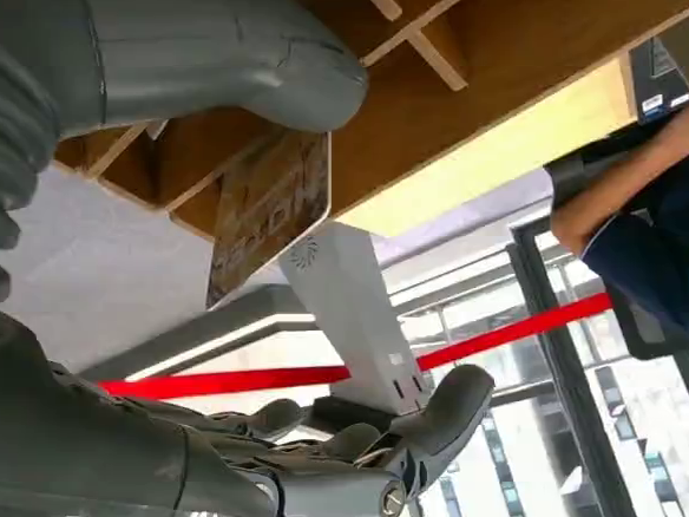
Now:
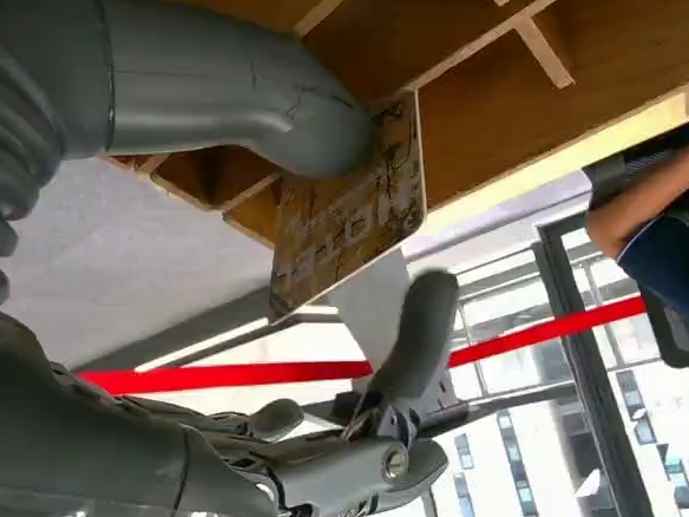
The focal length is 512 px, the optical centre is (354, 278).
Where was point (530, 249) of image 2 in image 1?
[505, 251]
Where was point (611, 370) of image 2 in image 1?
[589, 367]
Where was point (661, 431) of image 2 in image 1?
[640, 426]
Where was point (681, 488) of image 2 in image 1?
[661, 481]
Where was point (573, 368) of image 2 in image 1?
[551, 367]
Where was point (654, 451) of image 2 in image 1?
[634, 446]
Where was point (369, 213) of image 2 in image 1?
[288, 204]
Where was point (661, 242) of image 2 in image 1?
[621, 237]
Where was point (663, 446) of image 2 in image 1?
[643, 441]
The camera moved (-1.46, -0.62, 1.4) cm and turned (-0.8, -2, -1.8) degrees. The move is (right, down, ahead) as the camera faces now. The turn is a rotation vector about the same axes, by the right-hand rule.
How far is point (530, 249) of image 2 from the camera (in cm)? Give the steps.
Same point in image 1: (505, 251)
Lens distortion: small
Corrected for the turn = (505, 251) rotated by (0.8, 2, 1.8) degrees = (526, 249)
Parallax in x = 526 − 530 = -4 px, too small to triangulate
Depth ≈ 333.0 cm
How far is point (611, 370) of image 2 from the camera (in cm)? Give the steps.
Same point in image 1: (589, 367)
Lens distortion: small
Corrected for the turn = (589, 367) rotated by (0.8, 2, 1.8) degrees = (608, 369)
Parallax in x = 608 − 611 = -3 px, too small to triangulate
Depth ≈ 319.9 cm
